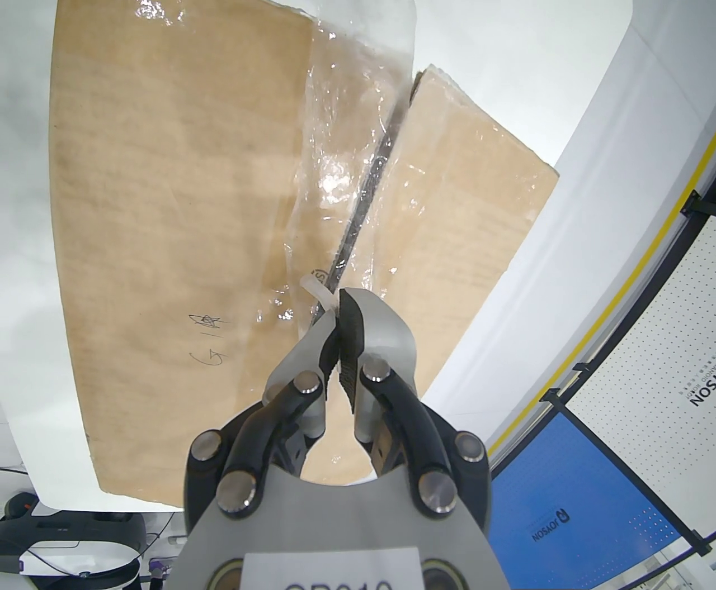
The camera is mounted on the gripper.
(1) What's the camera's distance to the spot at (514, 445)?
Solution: Estimated at 82.1 in.
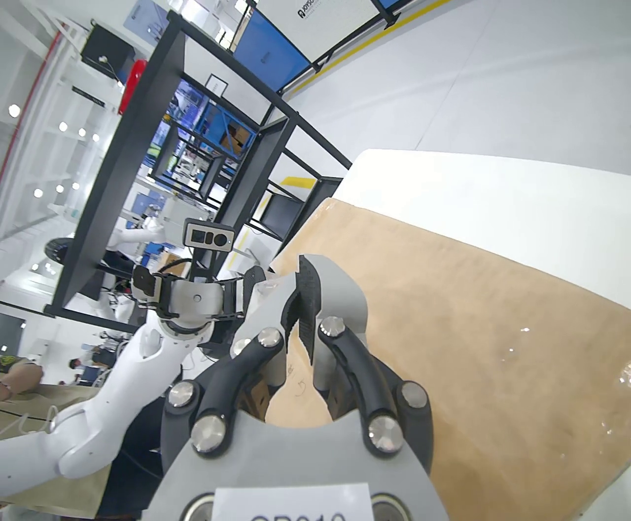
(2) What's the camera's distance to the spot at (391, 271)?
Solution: Estimated at 6.9 in.
